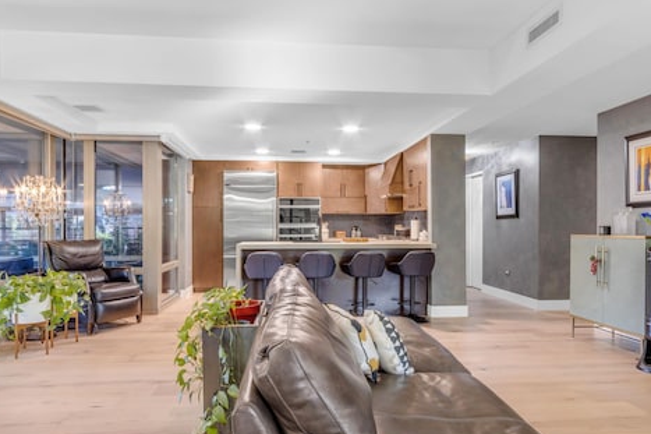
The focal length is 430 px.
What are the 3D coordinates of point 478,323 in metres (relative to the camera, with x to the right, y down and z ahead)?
(1.83, 1.27, 5.13)

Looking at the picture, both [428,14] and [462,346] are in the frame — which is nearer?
[428,14]

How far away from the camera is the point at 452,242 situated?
554 cm

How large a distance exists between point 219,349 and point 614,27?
9.63 ft

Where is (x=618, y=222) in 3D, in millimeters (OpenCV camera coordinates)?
(2853, 62, 4266)

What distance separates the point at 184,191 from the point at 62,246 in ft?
8.63

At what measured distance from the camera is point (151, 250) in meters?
5.70

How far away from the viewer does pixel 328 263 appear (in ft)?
15.7

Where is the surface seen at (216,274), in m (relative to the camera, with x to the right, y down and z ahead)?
(-1.95, 1.03, 7.63)

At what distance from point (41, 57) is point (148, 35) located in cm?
85

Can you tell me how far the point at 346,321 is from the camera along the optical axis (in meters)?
2.08

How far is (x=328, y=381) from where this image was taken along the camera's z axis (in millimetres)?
1050

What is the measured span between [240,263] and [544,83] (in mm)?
3489

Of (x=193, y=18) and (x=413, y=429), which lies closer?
(x=413, y=429)

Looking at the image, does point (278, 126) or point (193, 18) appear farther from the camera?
point (278, 126)

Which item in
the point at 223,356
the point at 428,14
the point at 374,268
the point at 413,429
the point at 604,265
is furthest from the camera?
the point at 374,268

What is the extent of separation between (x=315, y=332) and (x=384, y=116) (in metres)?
4.16

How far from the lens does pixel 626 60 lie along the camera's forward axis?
325cm

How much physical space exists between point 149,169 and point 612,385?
5482 millimetres

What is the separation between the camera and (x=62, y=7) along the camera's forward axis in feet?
10.0

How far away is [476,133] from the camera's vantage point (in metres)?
5.89

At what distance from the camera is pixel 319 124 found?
5569 millimetres

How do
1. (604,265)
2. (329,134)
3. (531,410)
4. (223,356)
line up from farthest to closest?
(329,134) → (604,265) → (531,410) → (223,356)
